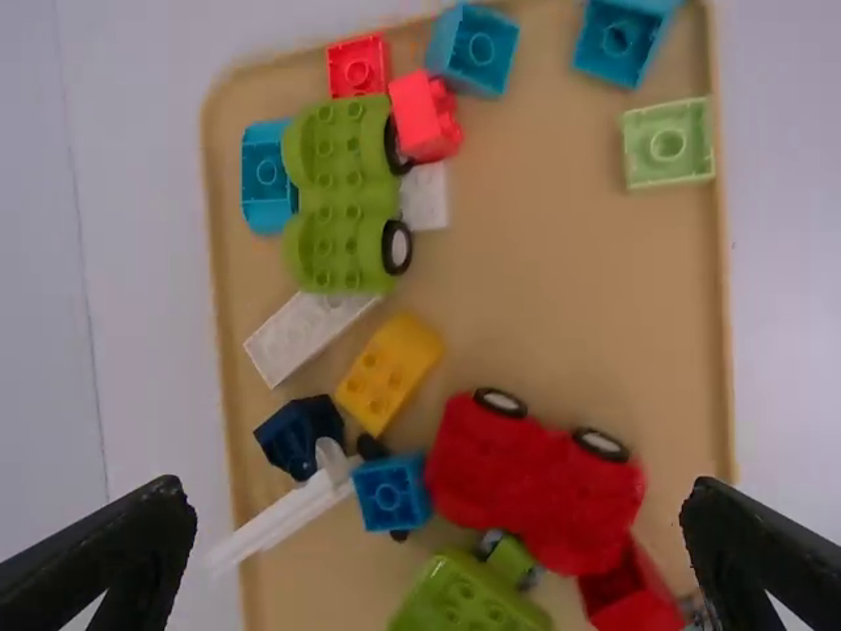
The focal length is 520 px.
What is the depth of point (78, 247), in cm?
34.7
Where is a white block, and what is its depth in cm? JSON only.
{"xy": [309, 335], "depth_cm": 27.8}
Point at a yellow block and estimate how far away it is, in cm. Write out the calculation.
Location: (390, 372)
Endpoints: (352, 419), (425, 323)
Size in the image = √((425 − 352)² + (419 − 323)²) = 121 px
Actual size ≈ 6.1 cm
Distance = focal length × actual size / size in the image = 520 × 6.1 / 121 = 26.2 cm
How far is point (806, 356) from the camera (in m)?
0.212
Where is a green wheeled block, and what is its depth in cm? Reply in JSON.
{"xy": [339, 197], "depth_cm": 25.2}
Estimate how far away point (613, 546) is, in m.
0.217
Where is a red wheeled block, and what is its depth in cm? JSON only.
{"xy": [532, 480], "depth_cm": 22.7}
